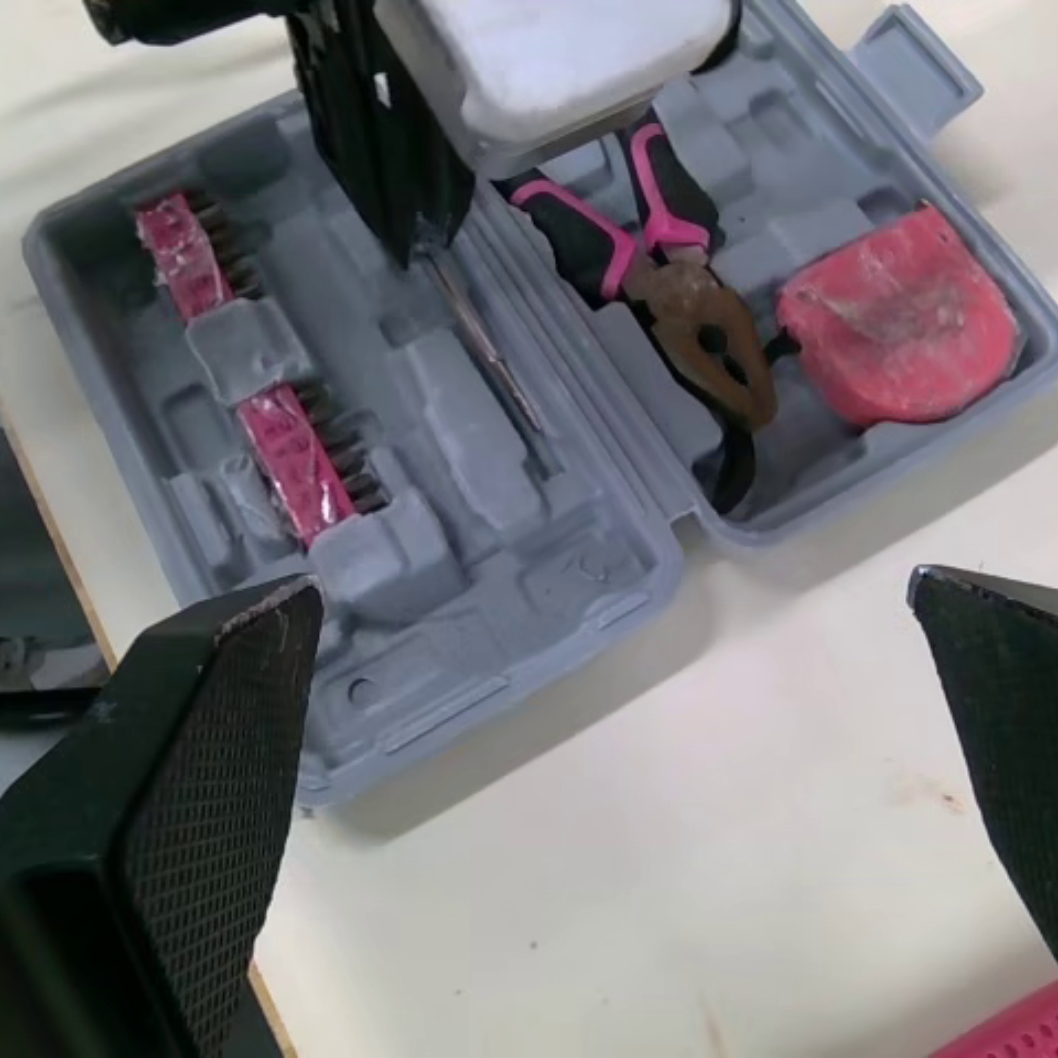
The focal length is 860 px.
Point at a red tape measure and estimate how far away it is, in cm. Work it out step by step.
Location: (898, 309)
Edge pixels: (812, 379), (990, 277)
Size in the image = √((990 - 812)² + (379 - 277)²) = 205 px
Actual size ≈ 5.9 cm
Distance from the camera = focal length · actual size / size in the image = 860 · 5.9 / 205 = 24.8 cm
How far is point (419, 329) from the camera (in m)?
0.255
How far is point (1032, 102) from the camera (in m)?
0.278
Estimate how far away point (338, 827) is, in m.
0.221
